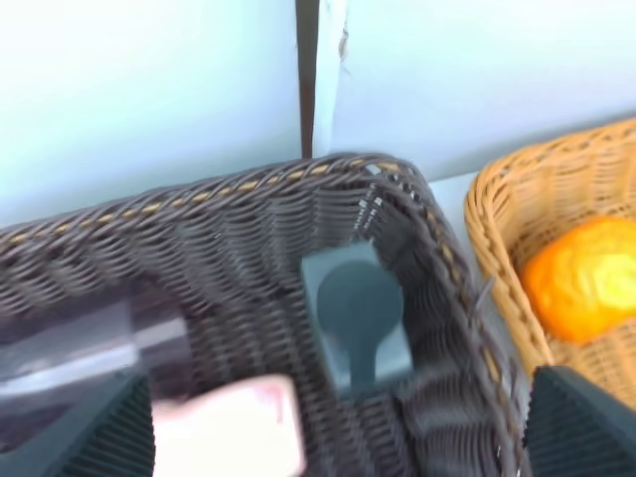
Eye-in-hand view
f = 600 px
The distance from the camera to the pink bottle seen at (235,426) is 29.3 cm.
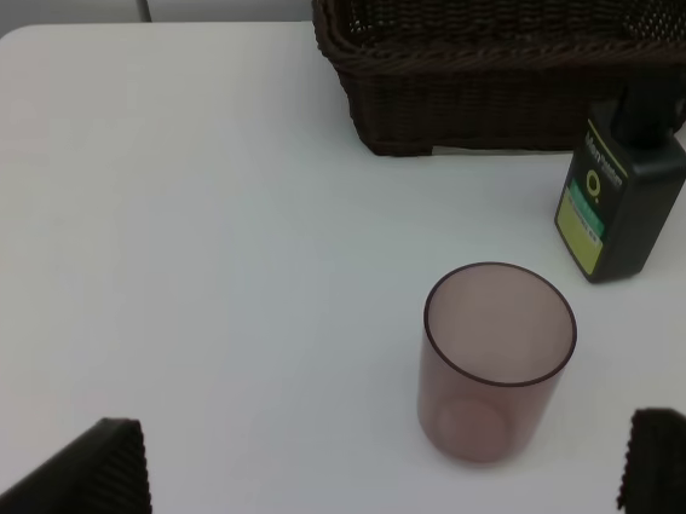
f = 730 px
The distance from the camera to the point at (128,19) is 66.8 cm.
